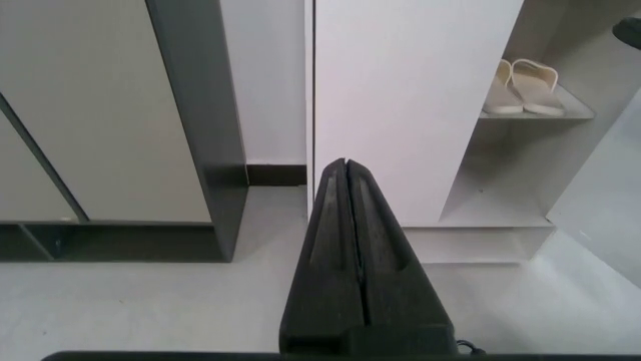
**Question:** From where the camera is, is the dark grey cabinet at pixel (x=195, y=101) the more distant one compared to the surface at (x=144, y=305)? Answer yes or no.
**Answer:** no

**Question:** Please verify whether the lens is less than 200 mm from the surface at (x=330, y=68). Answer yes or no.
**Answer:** no

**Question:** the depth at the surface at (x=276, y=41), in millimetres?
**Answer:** approx. 751 mm

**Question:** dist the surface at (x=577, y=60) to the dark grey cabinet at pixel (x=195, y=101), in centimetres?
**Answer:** approx. 75.1 cm

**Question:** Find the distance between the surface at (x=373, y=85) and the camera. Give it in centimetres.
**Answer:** approx. 50.0 cm

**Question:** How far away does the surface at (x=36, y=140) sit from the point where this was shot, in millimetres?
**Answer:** approx. 568 mm

